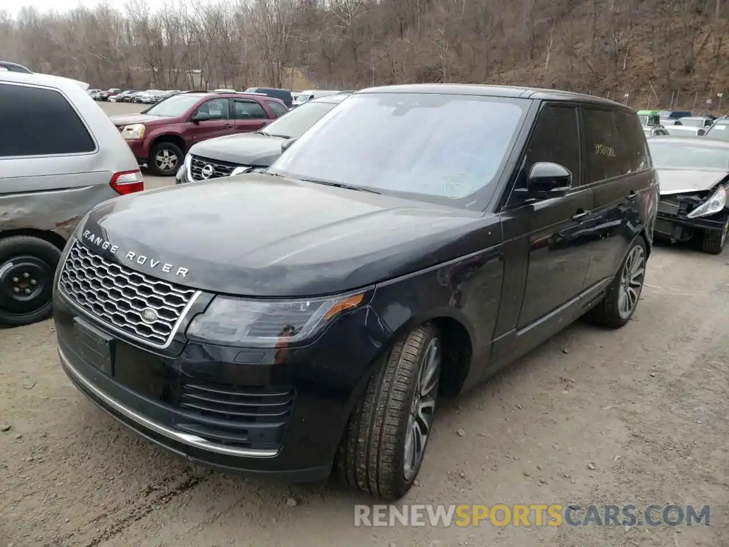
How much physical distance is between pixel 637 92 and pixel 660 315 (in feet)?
183

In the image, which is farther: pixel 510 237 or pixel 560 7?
pixel 560 7

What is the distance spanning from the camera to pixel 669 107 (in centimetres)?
5000

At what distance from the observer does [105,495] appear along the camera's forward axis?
2639mm

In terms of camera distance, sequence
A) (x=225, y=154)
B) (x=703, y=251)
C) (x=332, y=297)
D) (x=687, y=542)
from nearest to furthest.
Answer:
1. (x=332, y=297)
2. (x=687, y=542)
3. (x=225, y=154)
4. (x=703, y=251)

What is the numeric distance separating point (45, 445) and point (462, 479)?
213cm

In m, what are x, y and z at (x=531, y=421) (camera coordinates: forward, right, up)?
(3.57, 1.02, -0.90)

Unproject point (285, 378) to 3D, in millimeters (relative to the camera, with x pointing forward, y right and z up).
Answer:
(2152, -291, -387)

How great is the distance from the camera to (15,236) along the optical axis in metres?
4.21

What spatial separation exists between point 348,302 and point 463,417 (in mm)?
1647

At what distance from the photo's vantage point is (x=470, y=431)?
11.2ft

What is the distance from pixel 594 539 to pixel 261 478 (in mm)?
1547

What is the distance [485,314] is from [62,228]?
10.7ft

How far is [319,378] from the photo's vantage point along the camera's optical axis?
2.20m

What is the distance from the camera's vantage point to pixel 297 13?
221ft

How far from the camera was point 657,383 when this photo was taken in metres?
4.20

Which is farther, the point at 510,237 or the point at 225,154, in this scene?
the point at 225,154

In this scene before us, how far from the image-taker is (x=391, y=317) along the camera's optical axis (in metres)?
2.36

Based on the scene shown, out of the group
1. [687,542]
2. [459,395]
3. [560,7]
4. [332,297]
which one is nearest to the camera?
[332,297]

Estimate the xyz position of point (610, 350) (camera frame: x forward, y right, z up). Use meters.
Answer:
(4.71, 1.99, -0.62)

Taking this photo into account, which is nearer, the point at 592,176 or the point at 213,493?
the point at 213,493

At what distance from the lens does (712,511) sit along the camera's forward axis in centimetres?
289

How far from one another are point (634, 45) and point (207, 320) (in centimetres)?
6780
